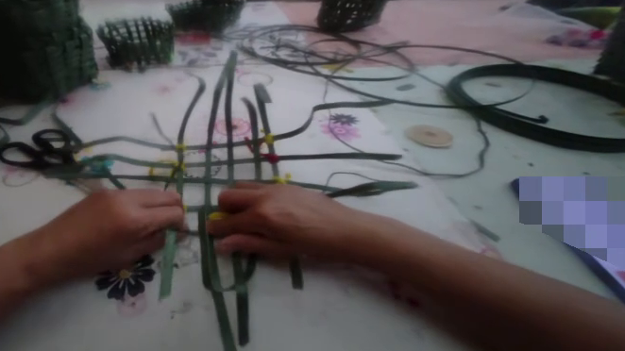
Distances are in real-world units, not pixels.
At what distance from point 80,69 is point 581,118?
790 mm

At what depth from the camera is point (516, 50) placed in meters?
0.79

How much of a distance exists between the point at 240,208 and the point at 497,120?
45.3 centimetres

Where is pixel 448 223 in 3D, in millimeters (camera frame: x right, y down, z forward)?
(124, 58, 367)

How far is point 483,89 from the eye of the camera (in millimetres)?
607

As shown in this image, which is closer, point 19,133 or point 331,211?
point 331,211

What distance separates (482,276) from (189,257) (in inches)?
8.49

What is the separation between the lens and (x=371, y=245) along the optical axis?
25.1 centimetres

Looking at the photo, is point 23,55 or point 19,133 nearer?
point 23,55

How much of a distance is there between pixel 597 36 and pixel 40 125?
3.808 ft

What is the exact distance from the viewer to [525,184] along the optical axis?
44.5 centimetres

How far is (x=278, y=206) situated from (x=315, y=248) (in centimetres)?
4.6

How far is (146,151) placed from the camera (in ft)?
1.04

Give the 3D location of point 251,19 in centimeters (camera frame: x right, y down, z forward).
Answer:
(-15.2, -58.0, 74.0)

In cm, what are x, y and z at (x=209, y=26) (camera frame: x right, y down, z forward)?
(-24.2, -49.4, 63.4)

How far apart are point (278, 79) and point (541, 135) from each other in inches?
15.38

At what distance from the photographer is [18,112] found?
0.32m

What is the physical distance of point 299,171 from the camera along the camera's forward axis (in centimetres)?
36.4

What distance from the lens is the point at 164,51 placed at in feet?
1.63

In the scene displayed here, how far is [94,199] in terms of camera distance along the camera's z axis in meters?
0.21
